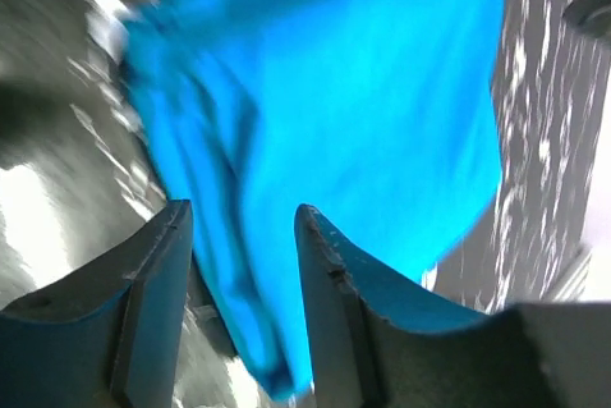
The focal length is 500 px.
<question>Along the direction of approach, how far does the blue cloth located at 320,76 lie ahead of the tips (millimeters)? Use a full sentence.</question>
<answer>The fingertips would draw even with the blue cloth located at 320,76 after a forward move of 82 mm.</answer>
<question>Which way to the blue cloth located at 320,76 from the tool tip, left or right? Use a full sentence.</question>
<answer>From the hand's current position, the blue cloth located at 320,76 is to the right.</answer>
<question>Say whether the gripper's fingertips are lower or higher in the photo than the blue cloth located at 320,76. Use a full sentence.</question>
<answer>The gripper's fingertips are lower in the photo.</answer>
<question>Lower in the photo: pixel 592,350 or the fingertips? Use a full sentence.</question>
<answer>In the photo, pixel 592,350 appears lower than the fingertips.</answer>
